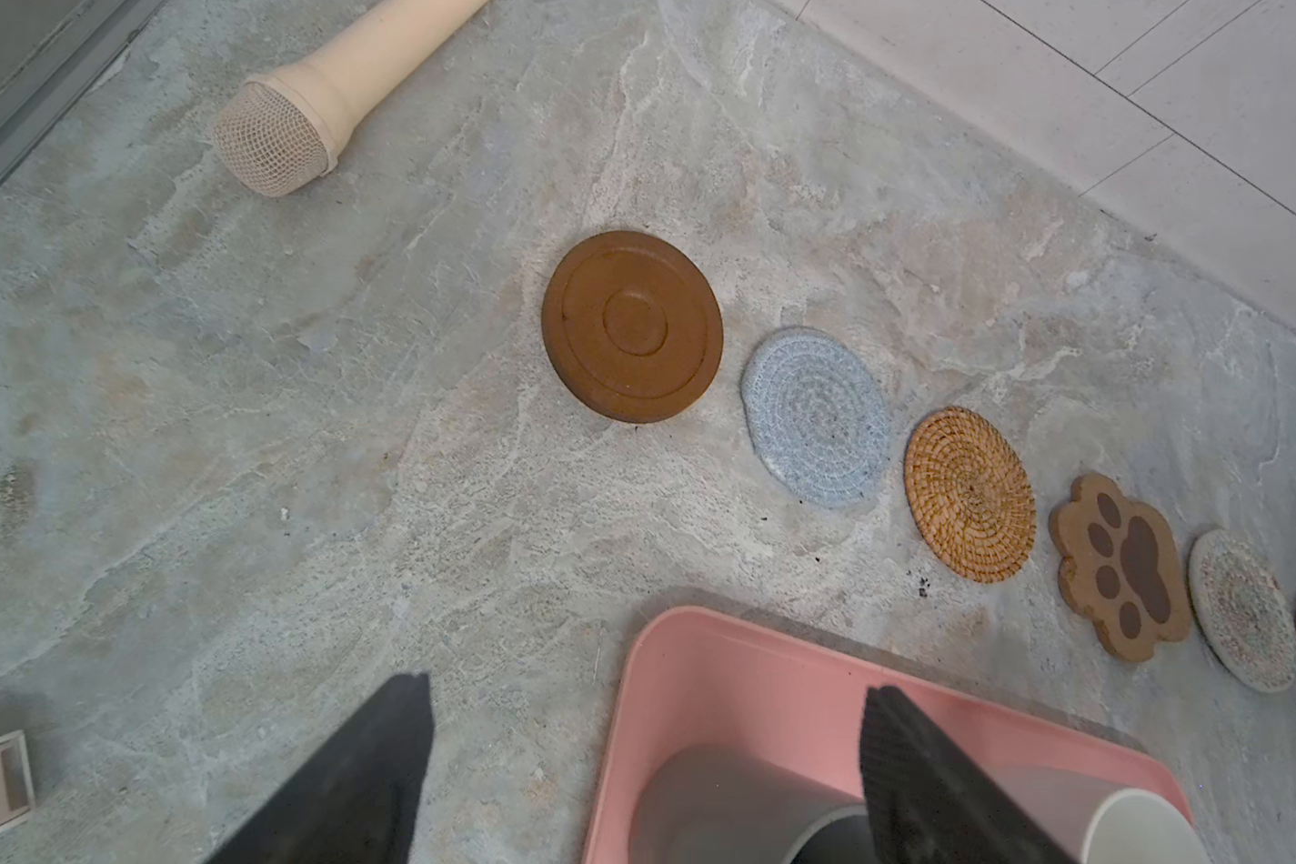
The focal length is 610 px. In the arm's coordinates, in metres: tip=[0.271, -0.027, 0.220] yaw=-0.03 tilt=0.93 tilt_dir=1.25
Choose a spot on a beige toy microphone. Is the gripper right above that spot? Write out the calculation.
Beige toy microphone: at (291, 116)
Spot straight below the gripper: (481, 650)
Error right in the picture ≈ -0.114 m
Error up in the picture ≈ 0.213 m
Picture right, in the arm's axes = (cos(yaw), sin(yaw)) = (cos(-0.03), sin(-0.03)) = (1.000, -0.030)
Picture up, in the arm's axes = (-sin(yaw), cos(yaw)) = (0.030, 1.000)
Move = error right · picture right + error up · picture up = -0.114 · (1.000, -0.030) + 0.213 · (0.030, 1.000) = (-0.108, 0.216) m
New position = tip + move = (0.271, -0.027) + (-0.108, 0.216) = (0.163, 0.189) m
Length of the move = √((-0.108)² + 0.216²) = 0.241 m
Lined up (within 0.02 m)? 0.241 ≥ 0.02, so no
